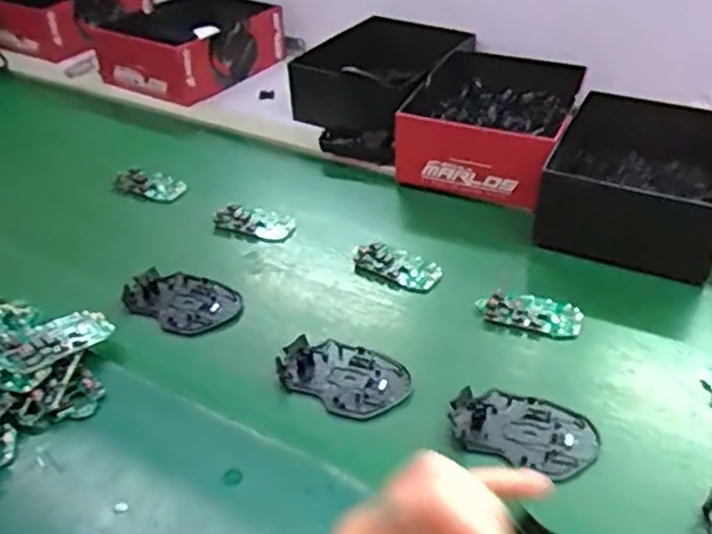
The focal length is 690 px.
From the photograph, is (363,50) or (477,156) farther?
(363,50)

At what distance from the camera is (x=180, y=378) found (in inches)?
24.53

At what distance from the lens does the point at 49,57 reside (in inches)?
50.29

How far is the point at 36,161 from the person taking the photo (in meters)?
1.106

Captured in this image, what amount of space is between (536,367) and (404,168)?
0.319m

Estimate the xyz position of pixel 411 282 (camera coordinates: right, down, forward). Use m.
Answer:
(0.057, 0.016, 0.703)

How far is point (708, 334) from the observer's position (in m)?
0.619

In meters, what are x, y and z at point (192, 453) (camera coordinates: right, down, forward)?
(-0.128, 0.147, 0.548)

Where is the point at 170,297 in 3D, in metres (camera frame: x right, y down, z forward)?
(-0.187, 0.031, 0.705)

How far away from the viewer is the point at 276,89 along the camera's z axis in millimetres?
1091

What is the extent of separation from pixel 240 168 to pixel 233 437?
17.40 inches

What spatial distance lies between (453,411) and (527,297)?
0.164 metres

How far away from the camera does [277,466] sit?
532 millimetres

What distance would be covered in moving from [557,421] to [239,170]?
53.7 cm

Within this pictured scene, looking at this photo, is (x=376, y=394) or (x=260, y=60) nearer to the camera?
(x=376, y=394)

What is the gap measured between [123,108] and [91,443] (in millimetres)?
671

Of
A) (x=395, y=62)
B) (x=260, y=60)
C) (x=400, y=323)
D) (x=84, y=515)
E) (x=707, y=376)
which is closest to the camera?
(x=84, y=515)

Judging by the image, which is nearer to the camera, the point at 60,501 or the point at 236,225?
the point at 60,501

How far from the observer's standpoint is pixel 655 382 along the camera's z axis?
22.87 inches

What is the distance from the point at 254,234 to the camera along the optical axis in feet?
2.586

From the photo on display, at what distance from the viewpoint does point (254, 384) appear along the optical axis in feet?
1.978

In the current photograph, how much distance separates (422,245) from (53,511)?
421 millimetres

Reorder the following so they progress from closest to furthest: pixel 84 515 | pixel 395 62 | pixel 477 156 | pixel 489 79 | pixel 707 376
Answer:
pixel 84 515, pixel 707 376, pixel 477 156, pixel 489 79, pixel 395 62
